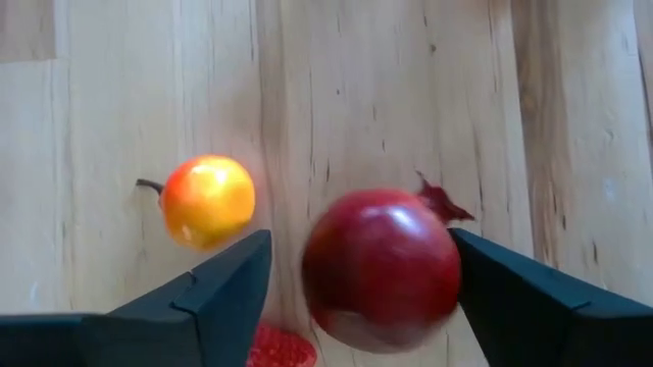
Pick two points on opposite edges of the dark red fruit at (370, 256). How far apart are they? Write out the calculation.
Real size ≈ 4.4 cm
Edge pixels: (306, 244), (461, 275)
Size in the image = sqrt((461 - 306)^2 + (275 - 244)^2) = 158 px
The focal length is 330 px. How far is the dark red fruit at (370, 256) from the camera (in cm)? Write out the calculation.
Distance = focal length * real size / size in the image = 330 * 4.4 / 158 = 9.2 cm
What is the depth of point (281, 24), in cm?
12.9
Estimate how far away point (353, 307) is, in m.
0.086
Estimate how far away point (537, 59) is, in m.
0.123
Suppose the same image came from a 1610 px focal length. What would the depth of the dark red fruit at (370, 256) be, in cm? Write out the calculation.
Distance = focal length * real size / size in the image = 1610 * 4.4 / 158 = 44.8 cm
